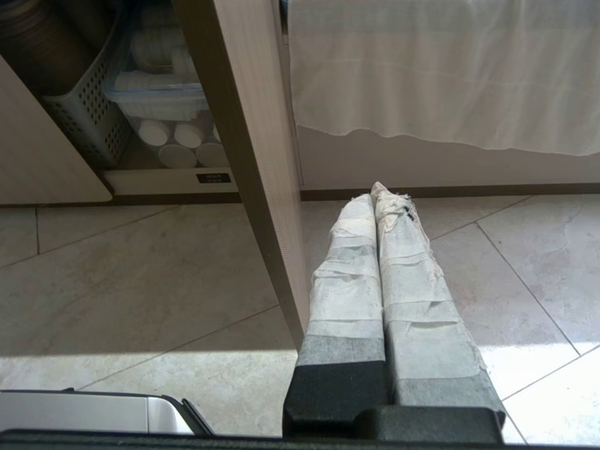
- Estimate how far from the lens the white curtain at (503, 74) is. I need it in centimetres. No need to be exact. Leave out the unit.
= 63
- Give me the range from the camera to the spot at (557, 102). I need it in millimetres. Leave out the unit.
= 669
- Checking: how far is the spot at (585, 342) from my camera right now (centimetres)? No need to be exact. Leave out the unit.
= 73
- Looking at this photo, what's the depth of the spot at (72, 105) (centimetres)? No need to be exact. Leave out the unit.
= 83
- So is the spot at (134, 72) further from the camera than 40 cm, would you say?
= yes
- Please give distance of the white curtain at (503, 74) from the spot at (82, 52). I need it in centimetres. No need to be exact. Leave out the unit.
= 81
